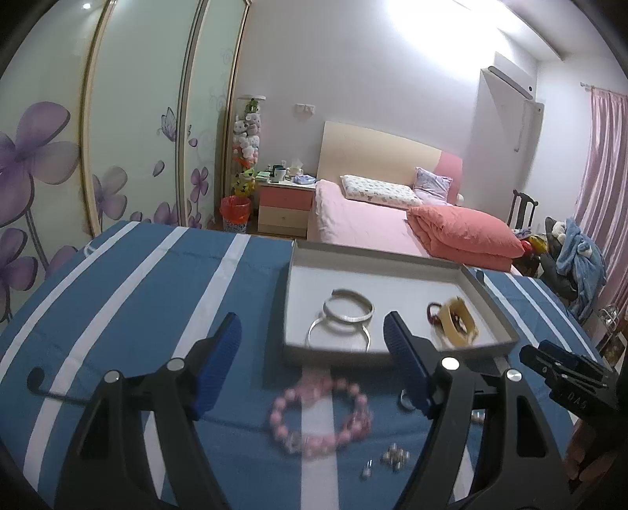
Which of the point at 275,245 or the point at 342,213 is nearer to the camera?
the point at 275,245

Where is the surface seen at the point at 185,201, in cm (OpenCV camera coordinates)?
(-84.4, -36.4, 140.4)

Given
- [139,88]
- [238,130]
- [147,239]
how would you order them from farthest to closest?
[238,130] → [139,88] → [147,239]

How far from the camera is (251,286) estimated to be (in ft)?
1.053

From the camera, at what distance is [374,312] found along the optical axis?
1.020ft

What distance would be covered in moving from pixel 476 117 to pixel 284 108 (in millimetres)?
2031

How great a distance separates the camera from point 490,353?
235 millimetres

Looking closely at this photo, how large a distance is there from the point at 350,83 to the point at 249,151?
111.8 centimetres

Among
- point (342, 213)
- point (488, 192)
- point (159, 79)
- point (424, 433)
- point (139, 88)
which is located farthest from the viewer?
point (488, 192)

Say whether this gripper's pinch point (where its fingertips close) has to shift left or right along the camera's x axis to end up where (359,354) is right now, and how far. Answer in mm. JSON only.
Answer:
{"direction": "right", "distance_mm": 43}

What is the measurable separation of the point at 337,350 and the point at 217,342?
0.144 meters

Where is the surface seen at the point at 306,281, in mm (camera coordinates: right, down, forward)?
(-10, 36, 348)

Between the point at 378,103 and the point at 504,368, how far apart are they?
2289 mm

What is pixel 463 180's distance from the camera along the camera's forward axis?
86.54 inches

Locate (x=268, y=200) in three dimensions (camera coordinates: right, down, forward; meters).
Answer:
(-0.378, -0.468, 1.959)

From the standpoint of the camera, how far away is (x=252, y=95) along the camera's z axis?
1.792 meters

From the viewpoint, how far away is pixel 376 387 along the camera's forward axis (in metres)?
0.210

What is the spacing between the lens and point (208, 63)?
3.781ft

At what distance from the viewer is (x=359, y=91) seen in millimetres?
1804

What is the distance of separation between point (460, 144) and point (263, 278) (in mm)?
2626

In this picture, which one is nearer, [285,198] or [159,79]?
[159,79]

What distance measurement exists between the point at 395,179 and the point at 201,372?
92.63 inches

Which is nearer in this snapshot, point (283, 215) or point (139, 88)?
point (139, 88)

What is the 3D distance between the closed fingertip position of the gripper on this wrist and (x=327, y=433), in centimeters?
12.0

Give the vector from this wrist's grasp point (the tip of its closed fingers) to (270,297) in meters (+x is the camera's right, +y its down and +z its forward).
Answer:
(-0.055, 0.018, 0.178)

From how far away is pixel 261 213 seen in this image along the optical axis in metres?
2.018

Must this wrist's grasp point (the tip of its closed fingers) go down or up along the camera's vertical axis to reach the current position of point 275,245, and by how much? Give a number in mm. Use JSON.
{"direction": "up", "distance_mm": 53}
